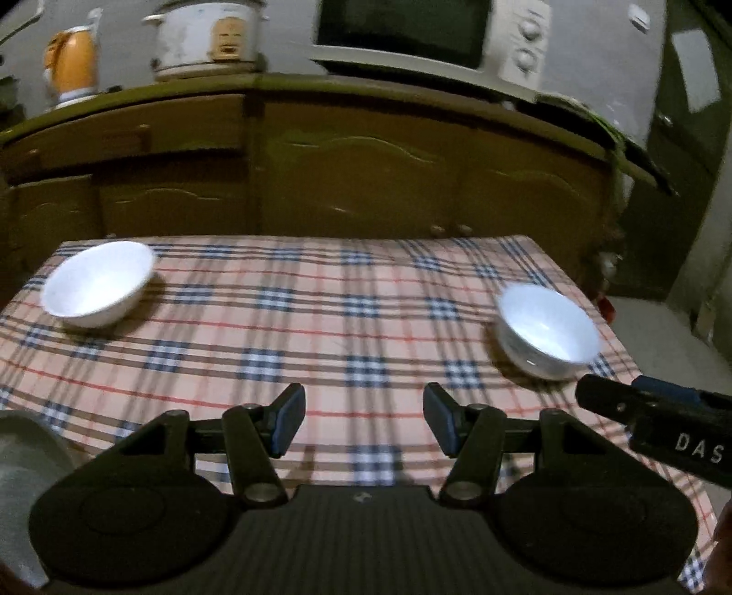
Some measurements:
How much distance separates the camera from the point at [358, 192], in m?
approximately 0.599 m

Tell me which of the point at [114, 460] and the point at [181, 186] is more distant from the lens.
the point at [181, 186]

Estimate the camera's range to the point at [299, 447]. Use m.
approximately 0.247 m

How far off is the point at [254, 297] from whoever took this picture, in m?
approximately 0.378 m

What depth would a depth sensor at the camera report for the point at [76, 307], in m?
approximately 0.296 m

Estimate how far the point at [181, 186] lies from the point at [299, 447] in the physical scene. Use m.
approximately 0.567 m

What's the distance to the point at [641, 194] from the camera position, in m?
approximately 1.105 m

